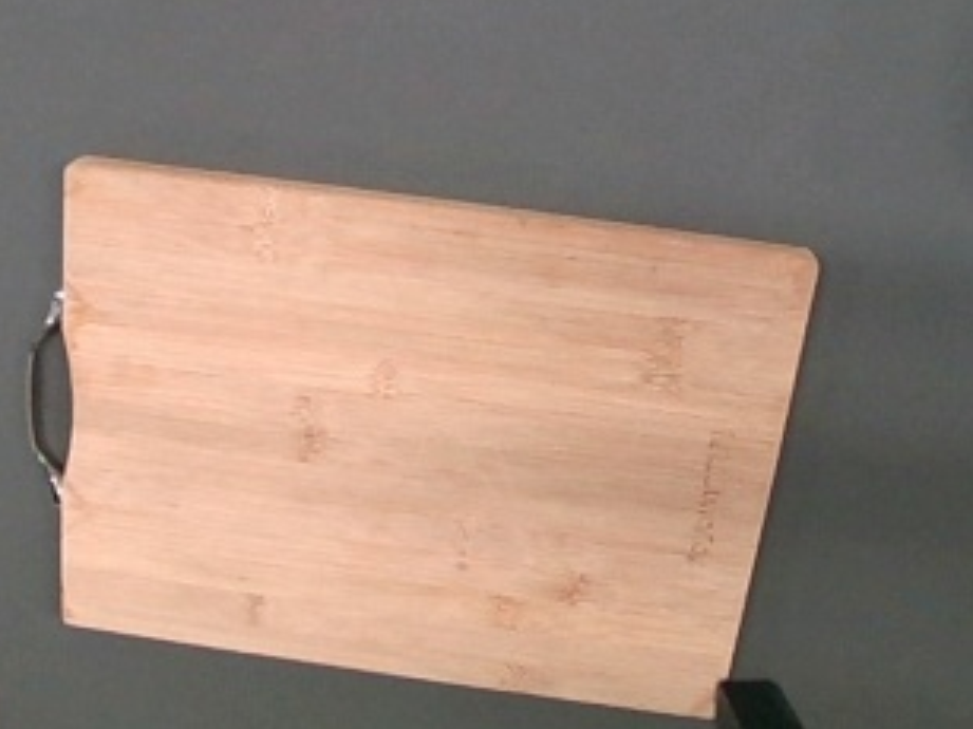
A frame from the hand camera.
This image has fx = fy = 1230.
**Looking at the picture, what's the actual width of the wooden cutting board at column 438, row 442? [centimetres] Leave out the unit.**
32.2

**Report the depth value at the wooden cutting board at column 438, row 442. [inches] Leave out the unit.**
22.2

